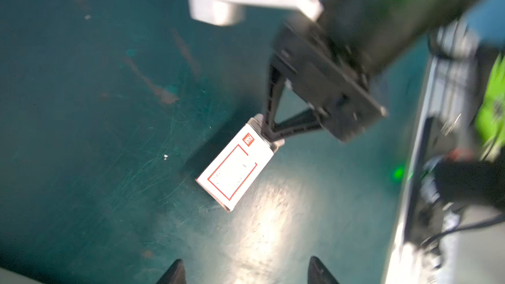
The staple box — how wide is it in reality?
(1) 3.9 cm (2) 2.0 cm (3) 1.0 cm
(1) 3.9 cm
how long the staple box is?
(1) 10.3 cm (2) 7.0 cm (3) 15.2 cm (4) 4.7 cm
(2) 7.0 cm
